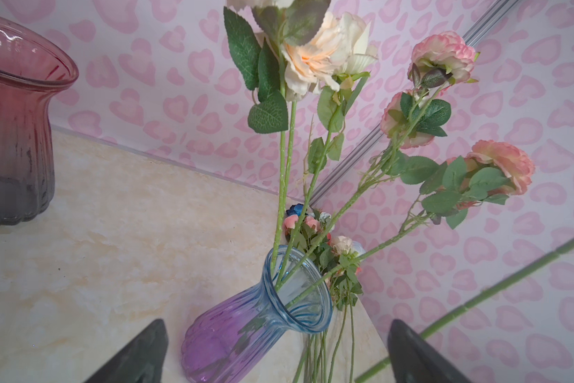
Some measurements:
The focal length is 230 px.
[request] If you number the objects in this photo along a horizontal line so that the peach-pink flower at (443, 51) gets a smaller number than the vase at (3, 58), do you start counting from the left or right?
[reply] right
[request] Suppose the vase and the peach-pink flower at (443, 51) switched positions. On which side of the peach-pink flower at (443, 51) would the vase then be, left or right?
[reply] right
